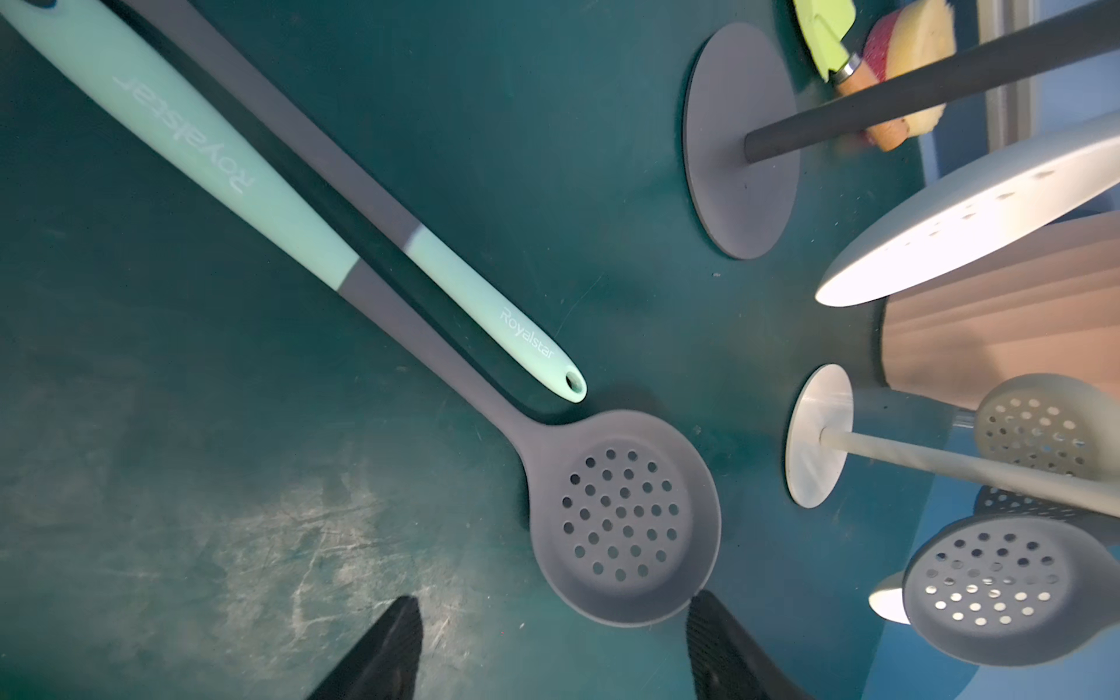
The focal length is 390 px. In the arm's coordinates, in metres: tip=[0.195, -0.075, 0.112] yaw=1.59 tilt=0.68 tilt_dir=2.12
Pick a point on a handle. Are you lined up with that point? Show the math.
Handle: pixel (888, 450)
Going straight down, the gripper lands at: (424, 469)
Gap right in the image: about 0.390 m
Gap up in the image: about -0.048 m, after correcting for the viewing angle (in raw pixels, the point is above the landing spot)
Image right, in the arm's axes = (cos(yaw), sin(yaw)) = (cos(1.59), sin(1.59)) = (-0.019, 1.000)
Image up, in the arm's axes = (-sin(yaw), cos(yaw)) = (-1.000, -0.019)
Move = gap right * image right + gap up * image up = 0.390 * (-0.019, 1.000) + (-0.048) * (-1.000, -0.019) = (0.041, 0.391) m
Goal = tip + move = (0.195, -0.075) + (0.041, 0.391) = (0.236, 0.316) m
Length of the move = sqrt(0.041^2 + 0.391^2) = 0.393 m
Lined up (within 0.02 m)? 0.393 >= 0.02, so no
